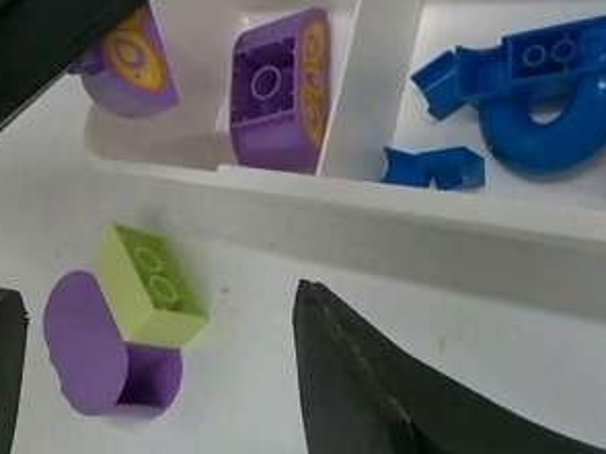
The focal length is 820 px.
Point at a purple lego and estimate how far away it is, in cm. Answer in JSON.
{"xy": [280, 58], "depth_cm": 30.7}
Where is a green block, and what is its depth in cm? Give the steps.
Position in the image: (157, 311)
Endpoints: (111, 227), (176, 348)
Apparent size = √((176 − 111)² + (348 − 227)²) = 137 px
True size ≈ 5.5 cm
Depth = focal length × true size / apparent size = 820 × 5.5 / 137 = 32.9 cm
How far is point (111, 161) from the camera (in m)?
0.291
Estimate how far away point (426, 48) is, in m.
0.278
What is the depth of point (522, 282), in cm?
24.3
